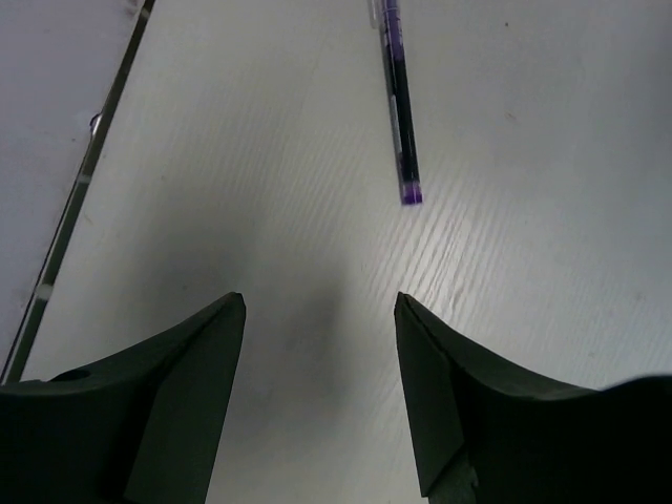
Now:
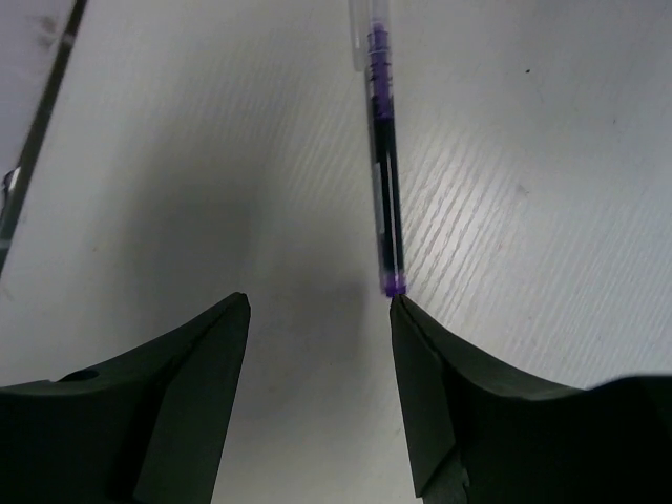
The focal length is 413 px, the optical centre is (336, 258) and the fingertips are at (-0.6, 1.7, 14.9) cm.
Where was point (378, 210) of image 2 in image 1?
[395, 135]
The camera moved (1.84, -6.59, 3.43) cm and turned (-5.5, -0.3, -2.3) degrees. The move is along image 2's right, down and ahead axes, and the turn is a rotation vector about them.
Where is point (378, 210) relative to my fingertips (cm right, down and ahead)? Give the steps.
Same point in image 1: (395, 135)
Lens distortion: small
Without the rotation = (395, 135) rotated by (5.5, 0.3, 2.3) degrees = (405, 93)
Disparity in y = 93 - 210 = -117 px
Pixels from centre = 93 - 258 = -165 px
Depth = (focal length · move down - pixels from centre · move ahead) / disparity = (413 · (-6.59) - (-165) · 3.43) / (-117) = (-2721.67 - (-565.95)) / (-117) = -2155.72 / (-117) = 18.4 cm
Right of the camera = (x - centre x) · depth / focal length = (378 - 336) · 18.4 / 413 = 1.9 cm
Down from the camera = (y - centre y) · depth / focal length = (210 - 258) · 18.4 / 413 = -2.1 cm
Offset = (right, down, depth) - fingertips = (1.9, -2.1, 18.4) - (-0.6, 1.7, 14.9) = (2.5, -3.8, 3.5) cm
Between the fingers? no
